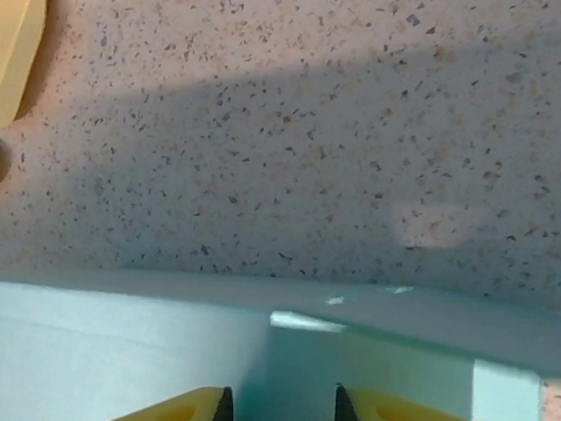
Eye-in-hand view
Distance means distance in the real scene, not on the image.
The estimated distance from pixel <275, 153> to pixel <20, 412> is 12.7 centimeters.
The z-distance from the camera to pixel <380, 159> is 18.9 centimeters.
Pixel <169, 145> lies at roughly 23.7 centimeters from the camera.
Between pixel <219, 77> and pixel <169, 145>, the distance is 3.9 centimeters.
Between pixel <405, 249> and pixel <20, 412>, the one that comes first in depth is pixel <20, 412>.
The depth gap between pixel <469, 92> and the farther pixel <275, 153> is 3.7 centimeters.
The scene depth at pixel <219, 77> is 22.3 centimeters.
